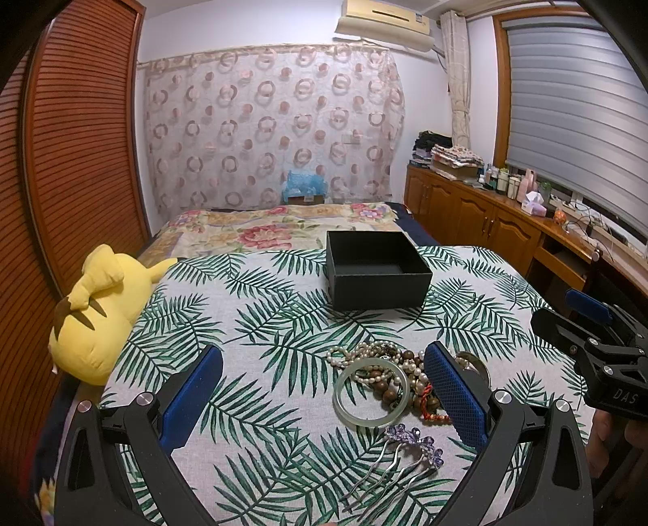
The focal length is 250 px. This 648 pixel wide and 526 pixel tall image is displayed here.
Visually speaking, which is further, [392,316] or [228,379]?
[392,316]

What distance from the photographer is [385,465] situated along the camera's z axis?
0.160 meters

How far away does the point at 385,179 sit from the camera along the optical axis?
2161 millimetres

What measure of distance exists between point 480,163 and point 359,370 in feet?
6.525

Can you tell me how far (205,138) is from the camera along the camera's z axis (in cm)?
170.5

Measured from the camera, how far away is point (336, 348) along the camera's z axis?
0.268m

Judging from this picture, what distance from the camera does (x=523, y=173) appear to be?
1.344m

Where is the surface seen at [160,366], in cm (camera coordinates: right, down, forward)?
(-18.9, 10.6, 22.9)

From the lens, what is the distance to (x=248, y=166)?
1.931m

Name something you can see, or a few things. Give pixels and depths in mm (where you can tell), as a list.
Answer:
- yellow plush toy (97, 312)
- floral bedspread (280, 229): 1268 mm
- purple flower hair comb (429, 450): 165 mm
- pale green bangle (369, 391)

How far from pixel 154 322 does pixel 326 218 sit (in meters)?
1.200

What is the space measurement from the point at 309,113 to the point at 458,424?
2.244m

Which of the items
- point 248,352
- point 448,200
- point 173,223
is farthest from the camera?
point 448,200

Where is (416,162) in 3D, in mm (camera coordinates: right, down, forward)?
(871, -1064, 2071)

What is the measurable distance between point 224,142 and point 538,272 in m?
2.449

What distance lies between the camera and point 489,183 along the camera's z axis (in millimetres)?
1502

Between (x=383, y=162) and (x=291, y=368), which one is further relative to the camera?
(x=383, y=162)

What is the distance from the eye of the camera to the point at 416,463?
158 mm
